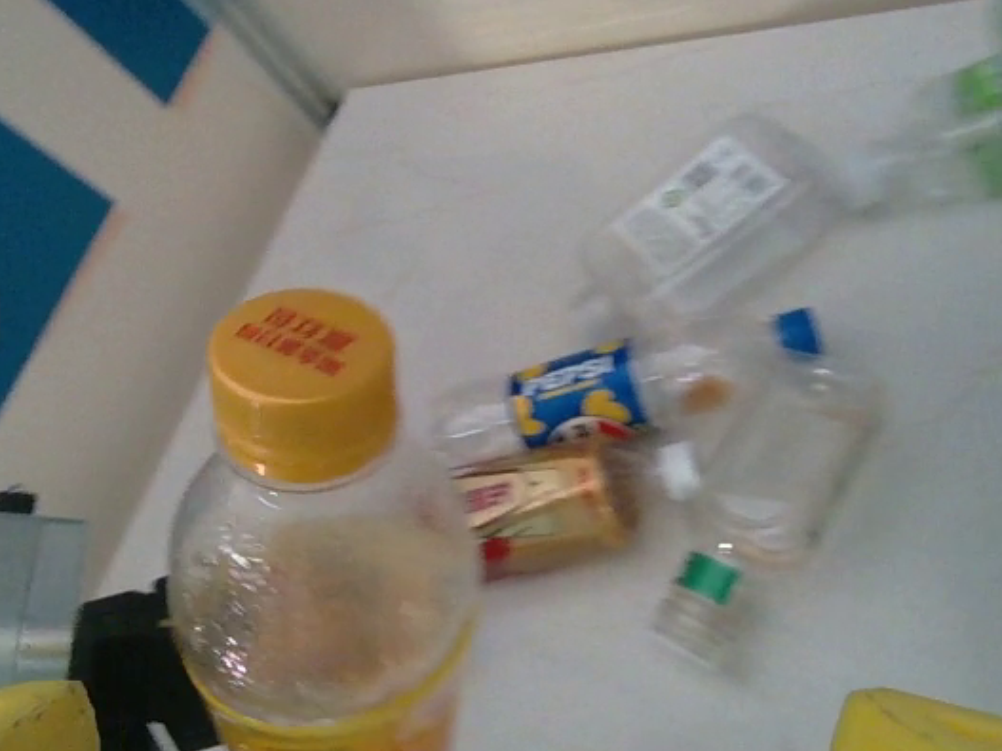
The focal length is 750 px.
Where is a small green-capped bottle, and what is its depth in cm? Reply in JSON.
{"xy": [704, 596], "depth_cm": 36.2}
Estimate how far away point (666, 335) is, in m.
0.423
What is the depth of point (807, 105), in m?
0.491
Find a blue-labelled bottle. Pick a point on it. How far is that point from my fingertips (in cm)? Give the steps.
Where the fingertips would meet: pixel (463, 719), depth ≈ 9.4 cm
Blue-labelled bottle: pixel (580, 396), depth ≈ 43.1 cm
Ahead = object depth - fingertip depth = 43.1 - 9.4 = 33.7 cm
Right of the fingertips ≈ 7.2 cm
Down from the fingertips ≈ -6.6 cm
Distance = √(ahead² + right² + down²) = √(33.7² + 7.2² + (-6.6)²) = 35.1 cm
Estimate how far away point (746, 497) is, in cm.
36.5
